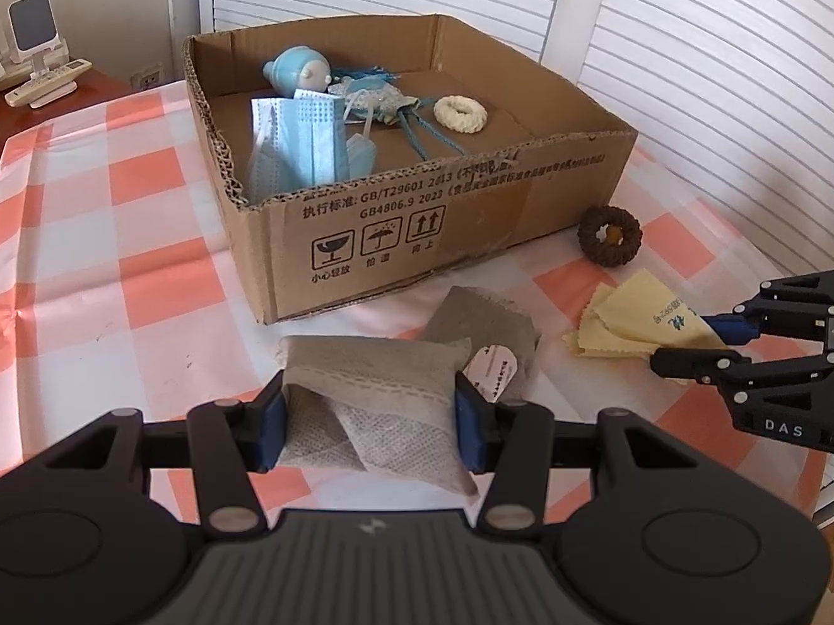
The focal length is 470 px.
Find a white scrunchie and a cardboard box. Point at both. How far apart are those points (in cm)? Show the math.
White scrunchie: pixel (463, 114), depth ≈ 36.3 cm
Cardboard box: pixel (441, 237), depth ≈ 24.3 cm
Gap across the image ≈ 11.6 cm
Depth gap = 36.3 - 24.3 = 12.0 cm
Distance = √(gap across the image² + depth gap²) = √(11.6² + 12.0²) = 16.7 cm
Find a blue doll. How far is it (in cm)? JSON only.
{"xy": [301, 70], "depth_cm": 34.1}
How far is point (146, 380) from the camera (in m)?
0.21
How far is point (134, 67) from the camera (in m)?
0.85
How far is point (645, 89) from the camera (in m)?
0.44
